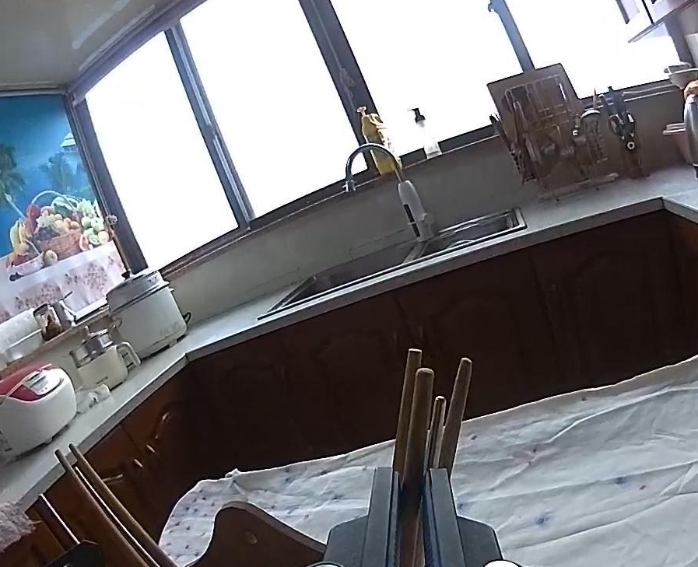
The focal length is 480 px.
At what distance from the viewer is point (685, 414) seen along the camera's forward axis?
0.329 metres

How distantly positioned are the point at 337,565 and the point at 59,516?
3.686 feet

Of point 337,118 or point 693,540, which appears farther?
point 337,118

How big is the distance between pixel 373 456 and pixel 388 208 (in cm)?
133.9

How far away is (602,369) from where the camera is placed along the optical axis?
1124 millimetres

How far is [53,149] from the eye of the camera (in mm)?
1927

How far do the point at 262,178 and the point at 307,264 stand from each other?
1.453 ft

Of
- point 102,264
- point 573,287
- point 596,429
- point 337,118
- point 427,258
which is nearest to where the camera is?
point 596,429

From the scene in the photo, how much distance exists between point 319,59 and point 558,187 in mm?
1070

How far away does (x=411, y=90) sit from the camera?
68.36 inches

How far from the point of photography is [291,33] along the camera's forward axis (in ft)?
5.916

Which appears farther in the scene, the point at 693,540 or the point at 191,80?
the point at 191,80

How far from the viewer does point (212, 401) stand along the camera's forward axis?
146.5cm

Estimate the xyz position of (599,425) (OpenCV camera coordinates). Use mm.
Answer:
(222, 122, 372)

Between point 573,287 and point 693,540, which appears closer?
point 693,540

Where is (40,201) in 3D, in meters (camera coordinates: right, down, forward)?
(-1.376, -0.418, 1.806)

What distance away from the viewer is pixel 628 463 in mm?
316

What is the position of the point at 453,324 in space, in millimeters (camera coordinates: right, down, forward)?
(265, 103, 1203)

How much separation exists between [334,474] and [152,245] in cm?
203.3

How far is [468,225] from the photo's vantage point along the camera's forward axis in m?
1.513

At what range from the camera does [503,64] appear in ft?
5.313

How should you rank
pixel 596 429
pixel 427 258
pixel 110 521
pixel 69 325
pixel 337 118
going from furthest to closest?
pixel 337 118, pixel 69 325, pixel 427 258, pixel 596 429, pixel 110 521

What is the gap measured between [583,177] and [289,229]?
3.630 ft
